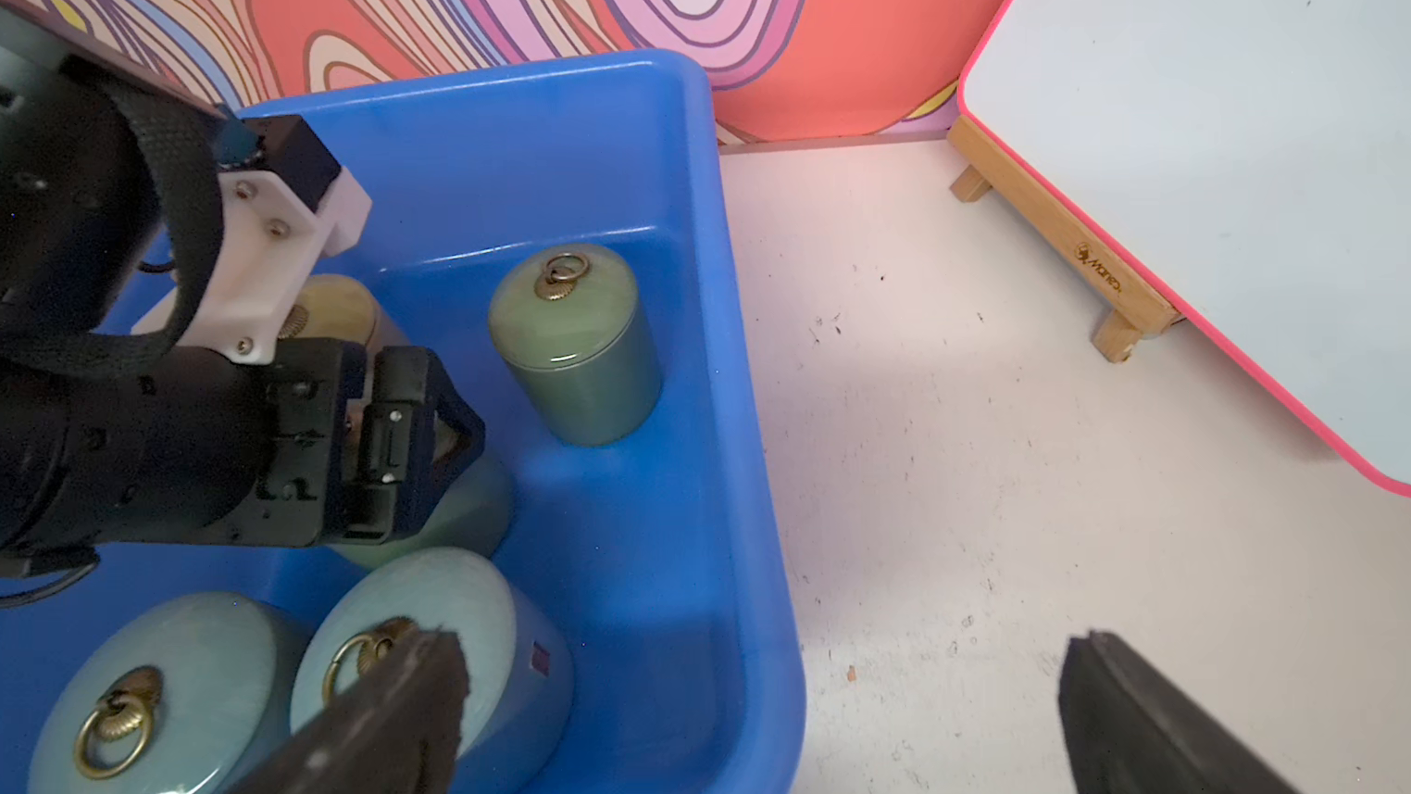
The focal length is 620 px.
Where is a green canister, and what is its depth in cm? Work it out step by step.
Position in the image: (566, 309)
Endpoints: (544, 251), (608, 443)
Span in pixels = √((608 − 544)² + (443 − 251)²) = 202 px
Real span ≈ 11.0 cm
Depth = focal length × real span / span in pixels = 620 × 11.0 / 202 = 33.8 cm
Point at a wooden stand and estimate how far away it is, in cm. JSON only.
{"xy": [1140, 313], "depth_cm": 36.6}
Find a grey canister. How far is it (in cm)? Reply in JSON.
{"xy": [170, 712], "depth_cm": 21.9}
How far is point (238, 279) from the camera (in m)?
0.218
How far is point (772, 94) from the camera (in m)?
0.550
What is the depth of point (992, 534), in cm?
33.8
